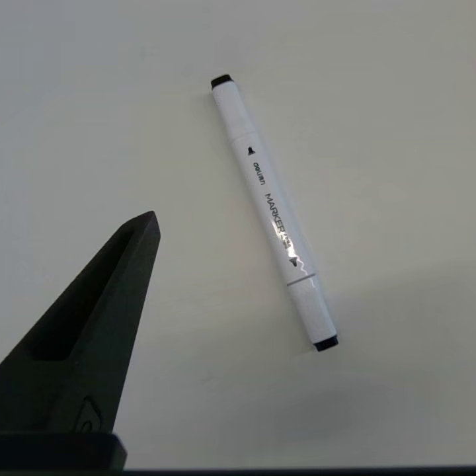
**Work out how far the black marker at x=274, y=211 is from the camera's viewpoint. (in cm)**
I'd estimate 21.7 cm.

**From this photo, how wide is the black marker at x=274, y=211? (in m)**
It's about 0.017 m across.

